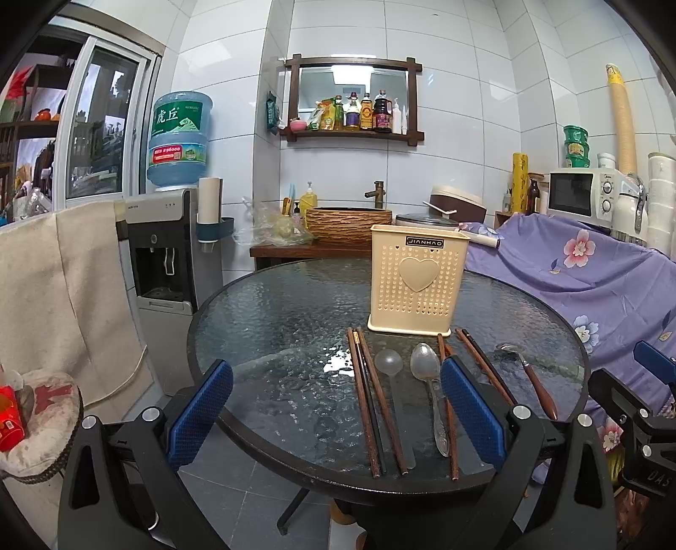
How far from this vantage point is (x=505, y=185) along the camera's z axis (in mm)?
1267

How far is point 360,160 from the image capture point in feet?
4.258

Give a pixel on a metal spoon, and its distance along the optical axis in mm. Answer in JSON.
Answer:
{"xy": [424, 361], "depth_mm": 287}

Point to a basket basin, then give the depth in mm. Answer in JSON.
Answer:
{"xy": [347, 220], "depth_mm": 985}

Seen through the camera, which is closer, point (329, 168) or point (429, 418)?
point (429, 418)

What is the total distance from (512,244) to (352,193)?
33.85 inches

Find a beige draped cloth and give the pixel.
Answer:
[64, 296]

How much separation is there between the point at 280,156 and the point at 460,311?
126.7cm

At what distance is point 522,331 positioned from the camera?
38.0cm

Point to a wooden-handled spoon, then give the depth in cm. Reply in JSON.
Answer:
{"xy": [532, 381], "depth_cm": 23.7}

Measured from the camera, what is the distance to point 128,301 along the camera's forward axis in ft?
2.705

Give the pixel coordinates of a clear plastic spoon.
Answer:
[389, 364]

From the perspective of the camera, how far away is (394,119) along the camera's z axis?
3.725 ft

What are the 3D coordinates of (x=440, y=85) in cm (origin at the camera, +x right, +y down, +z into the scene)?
(60.4, -116.8, 110.1)

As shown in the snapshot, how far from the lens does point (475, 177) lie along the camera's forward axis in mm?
1272

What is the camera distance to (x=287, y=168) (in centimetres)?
132.8

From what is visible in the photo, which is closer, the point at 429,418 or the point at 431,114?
the point at 429,418

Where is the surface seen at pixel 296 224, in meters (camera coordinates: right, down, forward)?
(-0.178, -0.262, 1.092)

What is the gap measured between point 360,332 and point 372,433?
18.6cm

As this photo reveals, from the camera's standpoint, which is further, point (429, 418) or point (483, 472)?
point (429, 418)

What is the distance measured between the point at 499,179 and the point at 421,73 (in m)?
0.790

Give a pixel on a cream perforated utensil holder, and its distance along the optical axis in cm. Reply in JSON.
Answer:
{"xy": [418, 284], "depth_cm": 35.8}

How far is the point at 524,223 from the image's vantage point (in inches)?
39.91
